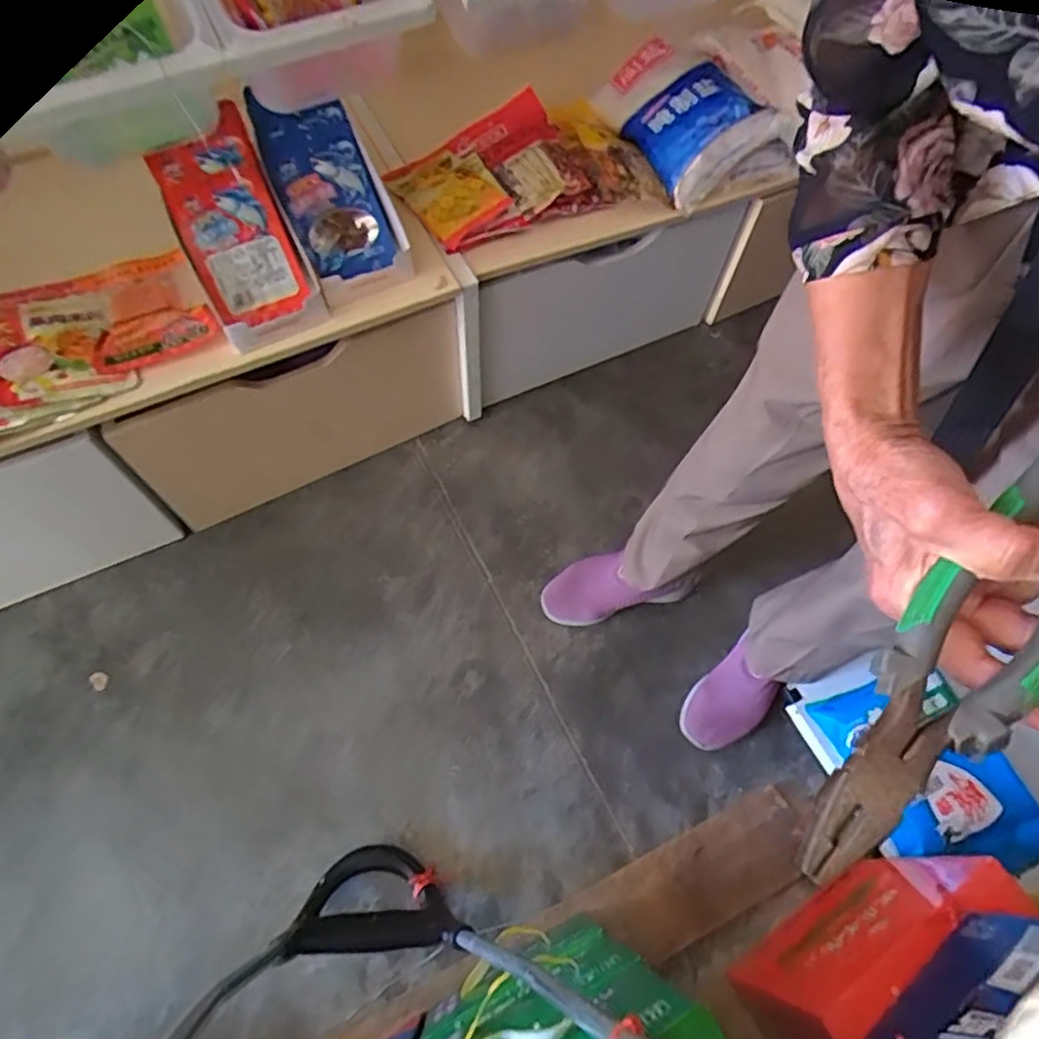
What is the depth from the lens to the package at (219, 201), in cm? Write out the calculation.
Edge pixels: (219, 102), (302, 308)
Real size across the view ≈ 27.1 cm
Size in pixels = √((302 − 219)² + (308 − 102)²) = 222 px
Focal length ≈ 650 px
Depth = focal length × real size ÷ size in pixels = 650 × 27.1 ÷ 222 = 79.3 cm
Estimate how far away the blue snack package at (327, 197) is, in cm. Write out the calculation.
Edge pixels: (247, 87), (337, 282)
Real size across the view ≈ 27.7 cm
Size in pixels = √((337 − 247)² + (282 − 87)²) = 215 px
Depth = focal length × real size ÷ size in pixels = 650 × 27.7 ÷ 215 = 83.7 cm
